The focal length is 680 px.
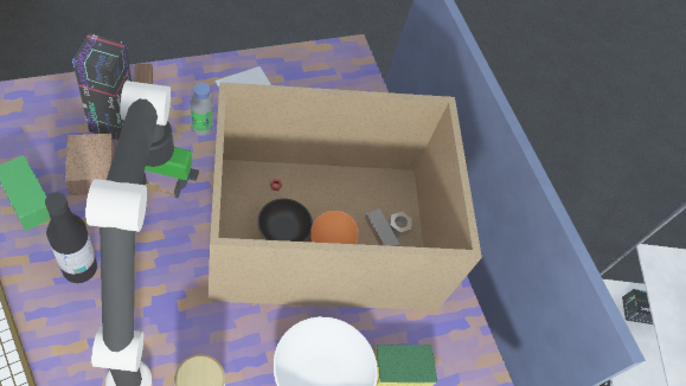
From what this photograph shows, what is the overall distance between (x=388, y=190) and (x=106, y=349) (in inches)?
25.25

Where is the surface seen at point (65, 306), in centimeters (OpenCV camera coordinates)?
(-46.1, 18.9, 109.4)

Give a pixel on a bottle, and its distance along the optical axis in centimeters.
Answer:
(69, 240), 99.5 centimeters

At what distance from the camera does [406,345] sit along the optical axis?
113.4 cm

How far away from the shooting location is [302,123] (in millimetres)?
1205

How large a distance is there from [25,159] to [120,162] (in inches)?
19.37

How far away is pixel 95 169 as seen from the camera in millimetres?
1173

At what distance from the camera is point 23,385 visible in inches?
39.51

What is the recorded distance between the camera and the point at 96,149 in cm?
119.4

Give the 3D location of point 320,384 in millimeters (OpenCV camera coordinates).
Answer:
(-37, 310, 1108)

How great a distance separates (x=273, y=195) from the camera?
1270 millimetres

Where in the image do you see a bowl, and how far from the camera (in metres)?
(325, 370), 1.121 metres

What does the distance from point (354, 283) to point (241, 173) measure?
334 millimetres

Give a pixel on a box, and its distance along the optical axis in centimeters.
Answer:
(87, 161), 117.8 centimeters

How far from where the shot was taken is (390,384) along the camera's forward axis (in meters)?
1.110

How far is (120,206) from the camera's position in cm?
73.0
